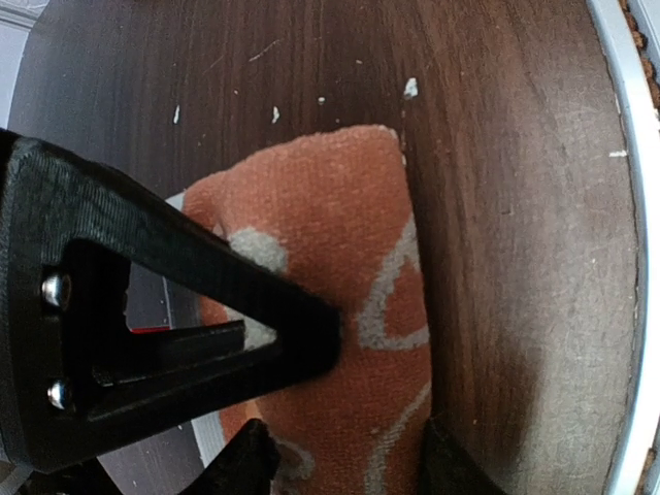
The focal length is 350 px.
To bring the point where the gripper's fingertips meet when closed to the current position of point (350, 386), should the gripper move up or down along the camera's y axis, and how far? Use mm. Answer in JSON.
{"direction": "up", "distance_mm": 22}

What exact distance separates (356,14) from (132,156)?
0.143 meters

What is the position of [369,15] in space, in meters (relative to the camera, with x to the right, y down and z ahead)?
(0.012, -0.090, 0.107)

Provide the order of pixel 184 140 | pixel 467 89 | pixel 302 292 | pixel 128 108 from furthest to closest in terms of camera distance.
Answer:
1. pixel 128 108
2. pixel 184 140
3. pixel 467 89
4. pixel 302 292

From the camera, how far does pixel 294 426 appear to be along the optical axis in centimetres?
8.0

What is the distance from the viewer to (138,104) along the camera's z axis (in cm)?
16.8

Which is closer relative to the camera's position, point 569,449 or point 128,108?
point 569,449

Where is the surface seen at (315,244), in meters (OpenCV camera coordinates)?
(-0.005, -0.003, 0.077)

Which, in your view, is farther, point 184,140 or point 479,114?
point 184,140

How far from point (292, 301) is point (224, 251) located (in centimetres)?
1.9

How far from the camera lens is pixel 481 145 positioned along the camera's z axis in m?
0.095

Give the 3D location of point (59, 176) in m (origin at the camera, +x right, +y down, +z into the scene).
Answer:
(-0.045, -0.013, 0.042)

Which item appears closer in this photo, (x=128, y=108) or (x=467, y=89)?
(x=467, y=89)

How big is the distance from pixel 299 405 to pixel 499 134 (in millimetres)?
95

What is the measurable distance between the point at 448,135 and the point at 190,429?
18.1 cm

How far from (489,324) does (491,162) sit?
4.9 centimetres

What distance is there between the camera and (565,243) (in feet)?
0.283

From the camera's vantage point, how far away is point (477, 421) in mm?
98

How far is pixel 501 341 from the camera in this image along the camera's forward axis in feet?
0.312

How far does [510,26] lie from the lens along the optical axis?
8.7 centimetres

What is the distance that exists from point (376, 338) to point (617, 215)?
0.079 metres

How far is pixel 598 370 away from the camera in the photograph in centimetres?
8.2

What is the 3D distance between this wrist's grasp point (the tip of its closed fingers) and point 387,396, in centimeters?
2.6

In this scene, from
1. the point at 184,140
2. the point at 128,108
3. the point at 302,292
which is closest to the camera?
the point at 302,292

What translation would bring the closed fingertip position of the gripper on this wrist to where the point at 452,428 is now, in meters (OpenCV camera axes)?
(0.037, 0.004, 0.009)

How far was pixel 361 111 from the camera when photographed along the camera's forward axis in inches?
4.36

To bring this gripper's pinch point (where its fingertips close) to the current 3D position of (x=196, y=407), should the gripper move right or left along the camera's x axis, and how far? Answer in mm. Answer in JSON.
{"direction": "left", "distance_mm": 31}
